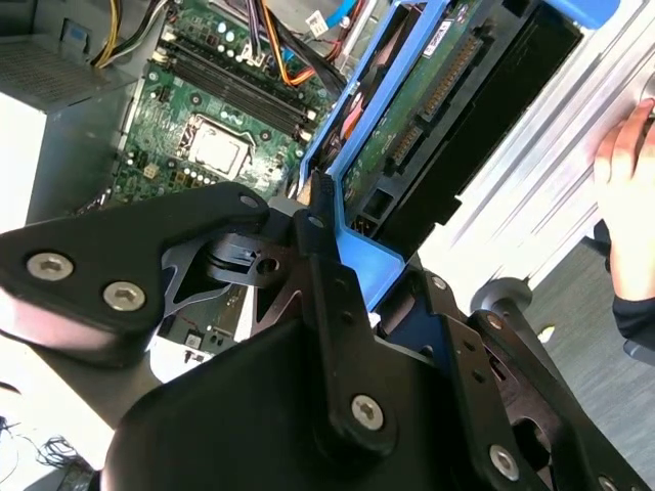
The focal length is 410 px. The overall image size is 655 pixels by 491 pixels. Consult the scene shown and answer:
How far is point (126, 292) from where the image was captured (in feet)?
0.22

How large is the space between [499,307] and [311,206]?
0.46 metres

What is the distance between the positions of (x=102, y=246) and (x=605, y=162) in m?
0.50

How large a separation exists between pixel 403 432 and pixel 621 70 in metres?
0.48

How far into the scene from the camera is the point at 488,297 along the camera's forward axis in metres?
0.53

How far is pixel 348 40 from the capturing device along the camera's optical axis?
324 mm

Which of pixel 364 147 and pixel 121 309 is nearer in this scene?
pixel 121 309

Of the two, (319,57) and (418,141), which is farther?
(319,57)

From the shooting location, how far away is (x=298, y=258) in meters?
0.10

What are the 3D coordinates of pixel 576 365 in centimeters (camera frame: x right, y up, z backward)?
(108.4, -53.1, -173.6)

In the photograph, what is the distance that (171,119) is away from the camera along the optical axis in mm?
404

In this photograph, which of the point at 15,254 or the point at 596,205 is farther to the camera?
the point at 596,205

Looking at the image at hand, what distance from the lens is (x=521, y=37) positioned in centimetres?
11.1

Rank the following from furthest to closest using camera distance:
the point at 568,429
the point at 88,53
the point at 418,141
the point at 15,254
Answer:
the point at 88,53 > the point at 418,141 > the point at 568,429 > the point at 15,254

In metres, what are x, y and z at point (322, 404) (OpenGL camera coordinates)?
(-0.001, -0.025, -0.063)

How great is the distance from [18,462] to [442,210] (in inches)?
94.82

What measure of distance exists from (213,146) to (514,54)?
347 millimetres

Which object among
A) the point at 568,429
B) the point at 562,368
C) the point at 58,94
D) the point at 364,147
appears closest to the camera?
the point at 568,429

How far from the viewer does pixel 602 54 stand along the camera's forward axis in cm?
39.3

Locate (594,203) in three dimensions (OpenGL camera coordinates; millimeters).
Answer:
(311, 47, -466)

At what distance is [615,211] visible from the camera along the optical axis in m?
0.45

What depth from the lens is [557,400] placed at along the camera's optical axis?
95 millimetres

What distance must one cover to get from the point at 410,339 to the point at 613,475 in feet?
0.17
